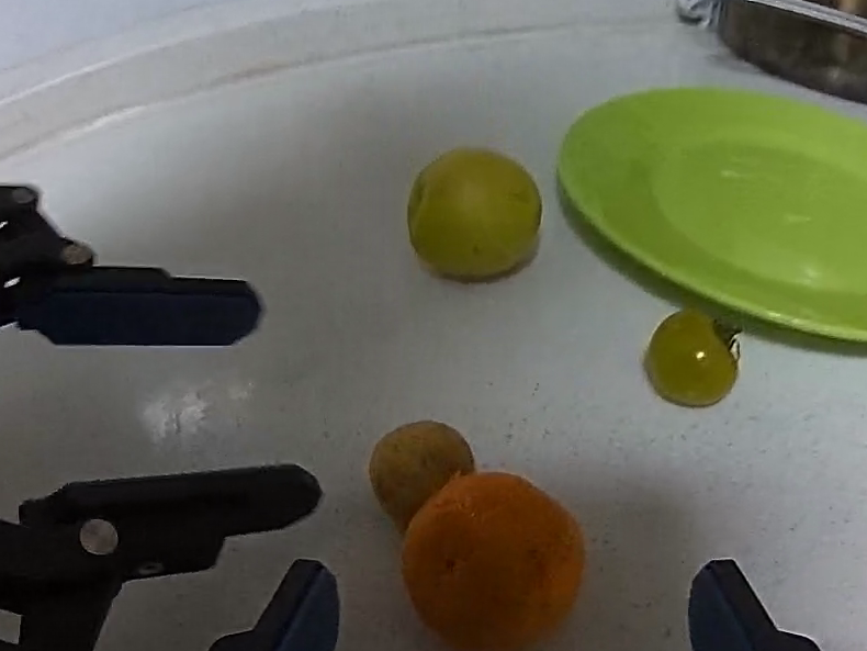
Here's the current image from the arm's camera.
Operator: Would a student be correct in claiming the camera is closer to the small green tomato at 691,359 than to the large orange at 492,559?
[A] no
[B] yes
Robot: A
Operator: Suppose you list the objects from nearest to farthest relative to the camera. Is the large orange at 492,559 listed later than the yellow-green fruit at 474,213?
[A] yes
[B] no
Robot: B
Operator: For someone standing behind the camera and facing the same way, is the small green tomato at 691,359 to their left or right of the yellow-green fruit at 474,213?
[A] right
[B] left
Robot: A
